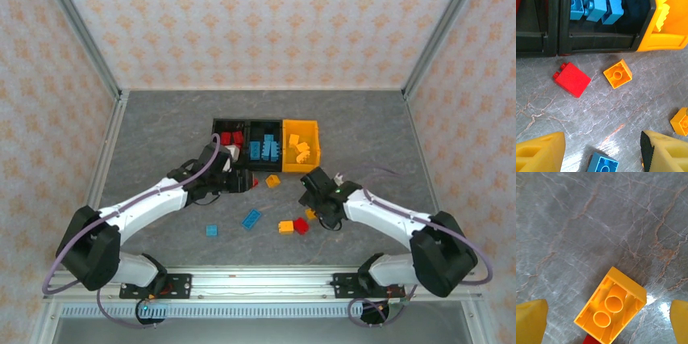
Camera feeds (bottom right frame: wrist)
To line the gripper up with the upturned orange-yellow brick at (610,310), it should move zero centimetres right and one centimetre down.
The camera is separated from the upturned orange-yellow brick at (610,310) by ten centimetres.
